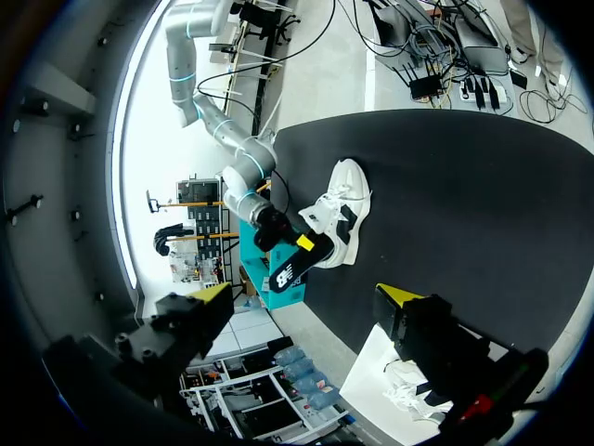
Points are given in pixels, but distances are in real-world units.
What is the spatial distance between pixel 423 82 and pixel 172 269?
421.3 centimetres

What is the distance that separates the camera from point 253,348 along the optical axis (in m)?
2.52

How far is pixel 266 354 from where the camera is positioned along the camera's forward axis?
7.997 ft

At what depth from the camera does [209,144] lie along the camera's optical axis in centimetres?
280.3

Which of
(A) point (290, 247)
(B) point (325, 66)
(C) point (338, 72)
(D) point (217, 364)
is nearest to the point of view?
(A) point (290, 247)

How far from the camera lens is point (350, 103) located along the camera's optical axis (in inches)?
56.72

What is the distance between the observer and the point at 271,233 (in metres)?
0.52

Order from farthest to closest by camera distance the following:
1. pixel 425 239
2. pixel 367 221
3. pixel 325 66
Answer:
1. pixel 325 66
2. pixel 367 221
3. pixel 425 239

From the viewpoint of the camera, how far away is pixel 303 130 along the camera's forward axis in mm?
693

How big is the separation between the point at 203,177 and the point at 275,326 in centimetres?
278.9

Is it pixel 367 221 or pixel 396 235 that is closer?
pixel 396 235

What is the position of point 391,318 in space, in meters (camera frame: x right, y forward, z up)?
(0.040, 0.072, -0.044)

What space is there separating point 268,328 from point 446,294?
3248 millimetres

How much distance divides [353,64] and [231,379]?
390.5 cm

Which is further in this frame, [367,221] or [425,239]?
[367,221]

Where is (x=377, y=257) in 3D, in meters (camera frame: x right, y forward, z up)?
(0.188, 0.452, -0.097)

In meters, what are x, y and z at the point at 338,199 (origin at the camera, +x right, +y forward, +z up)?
(0.089, 0.460, 0.046)

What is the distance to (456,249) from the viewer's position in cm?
28.0

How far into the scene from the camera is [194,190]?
8.464 ft

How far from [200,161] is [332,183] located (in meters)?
3.02

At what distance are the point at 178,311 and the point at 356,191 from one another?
1.436 ft

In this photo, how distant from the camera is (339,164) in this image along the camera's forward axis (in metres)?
0.47

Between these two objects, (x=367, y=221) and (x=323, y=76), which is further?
(x=323, y=76)
